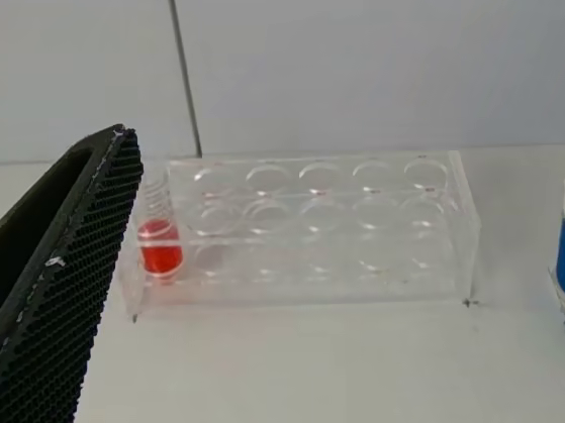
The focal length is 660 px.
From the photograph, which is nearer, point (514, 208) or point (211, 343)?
point (211, 343)

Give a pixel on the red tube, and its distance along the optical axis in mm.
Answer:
(160, 230), 441 mm

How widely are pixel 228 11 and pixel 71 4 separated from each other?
0.119 meters

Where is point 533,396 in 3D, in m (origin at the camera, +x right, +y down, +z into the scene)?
(0.153, 0.112, 0.397)

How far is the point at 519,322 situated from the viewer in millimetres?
437

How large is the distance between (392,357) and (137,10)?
31.7 centimetres

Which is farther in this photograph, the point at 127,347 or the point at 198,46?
the point at 198,46

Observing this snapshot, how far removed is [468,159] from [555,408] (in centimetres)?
24.3

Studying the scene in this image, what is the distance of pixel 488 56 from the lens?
0.521m

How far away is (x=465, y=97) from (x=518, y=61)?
0.053 m

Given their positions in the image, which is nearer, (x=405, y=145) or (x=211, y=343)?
(x=211, y=343)

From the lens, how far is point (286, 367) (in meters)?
0.428

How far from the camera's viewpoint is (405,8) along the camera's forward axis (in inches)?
19.48

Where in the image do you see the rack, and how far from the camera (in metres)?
(311, 228), 0.484 metres

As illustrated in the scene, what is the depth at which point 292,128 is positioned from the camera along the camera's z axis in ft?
1.893

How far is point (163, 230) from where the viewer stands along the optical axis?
0.443m

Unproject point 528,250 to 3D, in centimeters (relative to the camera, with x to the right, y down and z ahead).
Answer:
(18.5, 3.0, 48.4)

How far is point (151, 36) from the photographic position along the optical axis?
51.9 cm

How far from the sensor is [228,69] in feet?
1.764
